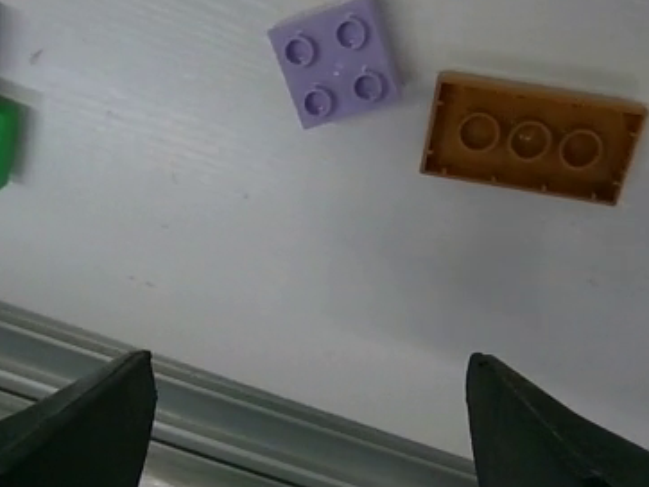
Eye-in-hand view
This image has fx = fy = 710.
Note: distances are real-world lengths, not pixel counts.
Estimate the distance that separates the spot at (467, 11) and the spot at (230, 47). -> 7.6 centimeters
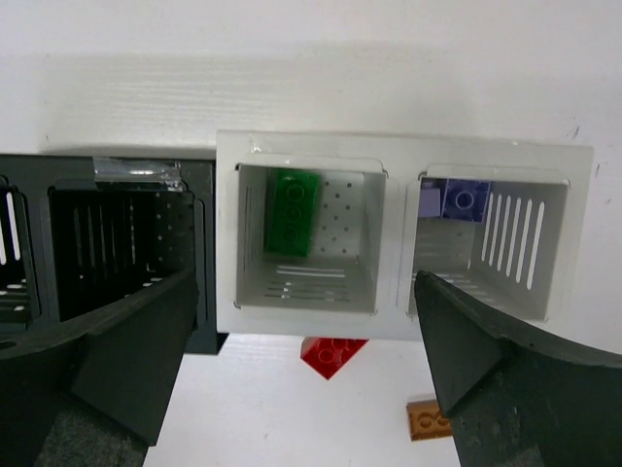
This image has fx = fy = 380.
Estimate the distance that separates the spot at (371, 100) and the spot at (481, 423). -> 26.5 centimeters
